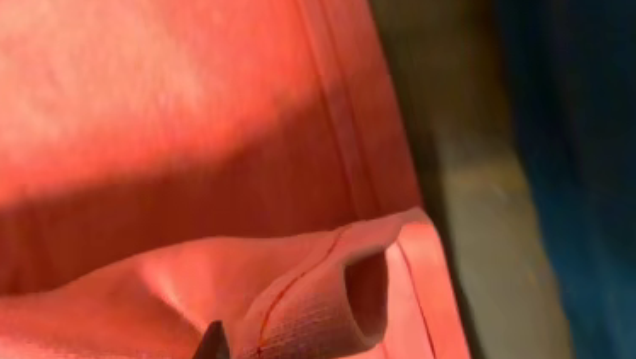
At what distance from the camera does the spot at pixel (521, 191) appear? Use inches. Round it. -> around 6 inches
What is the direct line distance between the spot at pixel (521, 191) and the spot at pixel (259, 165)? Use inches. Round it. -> around 3 inches
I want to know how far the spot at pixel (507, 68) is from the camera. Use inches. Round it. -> around 6 inches
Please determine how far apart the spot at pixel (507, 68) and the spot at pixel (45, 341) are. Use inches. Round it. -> around 6 inches
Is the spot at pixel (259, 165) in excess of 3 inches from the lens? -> yes
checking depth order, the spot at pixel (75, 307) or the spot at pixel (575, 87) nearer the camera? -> the spot at pixel (575, 87)
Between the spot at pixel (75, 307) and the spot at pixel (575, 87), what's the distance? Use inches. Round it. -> around 6 inches
